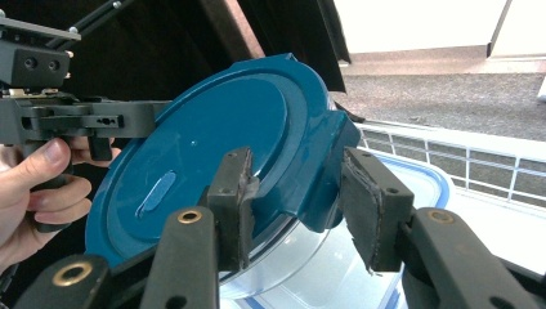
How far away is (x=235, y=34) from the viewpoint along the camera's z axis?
4.586 ft

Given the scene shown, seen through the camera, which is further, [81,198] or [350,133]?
[81,198]

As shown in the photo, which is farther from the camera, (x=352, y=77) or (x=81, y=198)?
(x=352, y=77)

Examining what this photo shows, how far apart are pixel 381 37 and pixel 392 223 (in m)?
1.879

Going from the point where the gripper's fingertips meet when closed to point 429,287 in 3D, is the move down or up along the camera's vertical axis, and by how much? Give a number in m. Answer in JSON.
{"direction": "down", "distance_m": 0.023}

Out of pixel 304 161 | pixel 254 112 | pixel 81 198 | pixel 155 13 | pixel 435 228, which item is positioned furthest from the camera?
pixel 155 13

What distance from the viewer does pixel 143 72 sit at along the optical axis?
1162 millimetres

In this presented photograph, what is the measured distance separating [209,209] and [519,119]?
1565mm

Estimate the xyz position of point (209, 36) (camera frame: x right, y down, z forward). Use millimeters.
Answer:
(-309, -575, 1365)

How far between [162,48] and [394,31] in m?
1.273

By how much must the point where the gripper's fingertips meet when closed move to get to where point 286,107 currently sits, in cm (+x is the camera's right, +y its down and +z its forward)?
(-0.1, -3.1, 3.6)

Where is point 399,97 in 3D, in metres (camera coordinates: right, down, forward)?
(0.719, -0.322, 1.575)

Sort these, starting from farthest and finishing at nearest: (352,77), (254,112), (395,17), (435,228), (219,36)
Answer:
(352,77) → (395,17) → (219,36) → (254,112) → (435,228)

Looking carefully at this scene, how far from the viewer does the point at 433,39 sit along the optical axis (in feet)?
5.001

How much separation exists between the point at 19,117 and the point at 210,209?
19.1 centimetres

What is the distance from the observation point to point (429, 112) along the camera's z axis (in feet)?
4.638

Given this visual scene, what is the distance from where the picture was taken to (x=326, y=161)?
0.320ft

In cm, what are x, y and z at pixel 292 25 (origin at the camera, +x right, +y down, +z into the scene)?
(10.2, -64.1, 138.5)

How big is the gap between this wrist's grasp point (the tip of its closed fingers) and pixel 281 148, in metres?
0.016

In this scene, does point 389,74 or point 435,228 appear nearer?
point 435,228

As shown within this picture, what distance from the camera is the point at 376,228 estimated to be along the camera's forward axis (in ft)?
0.236

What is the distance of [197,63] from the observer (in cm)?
139.6

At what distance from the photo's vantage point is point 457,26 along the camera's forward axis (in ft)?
4.645

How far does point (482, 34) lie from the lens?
4.554 ft

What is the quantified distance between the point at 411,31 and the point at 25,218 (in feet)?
5.939

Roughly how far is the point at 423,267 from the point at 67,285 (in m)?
0.072

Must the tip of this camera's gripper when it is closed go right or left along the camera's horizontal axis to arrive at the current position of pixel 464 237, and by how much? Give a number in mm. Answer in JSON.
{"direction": "right", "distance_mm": 32}
